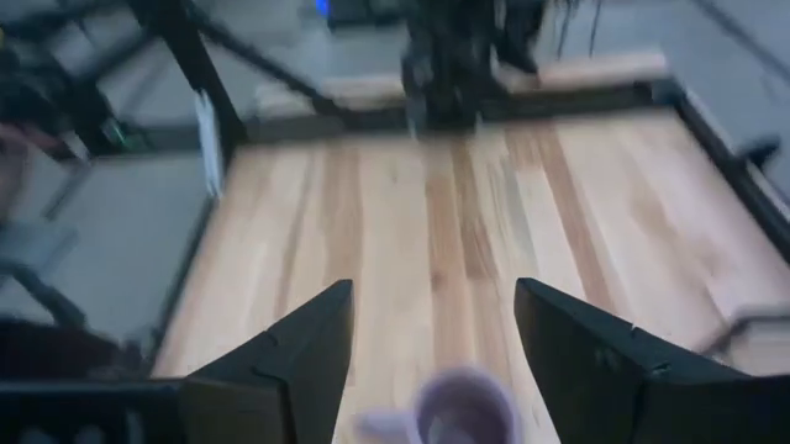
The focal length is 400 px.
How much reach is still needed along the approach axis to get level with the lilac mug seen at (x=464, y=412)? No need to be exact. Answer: 18 cm
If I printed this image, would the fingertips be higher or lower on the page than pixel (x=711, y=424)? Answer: higher
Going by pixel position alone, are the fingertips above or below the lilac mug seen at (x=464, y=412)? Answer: above
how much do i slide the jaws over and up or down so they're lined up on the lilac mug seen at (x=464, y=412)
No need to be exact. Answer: right by 5 cm, then down by 23 cm
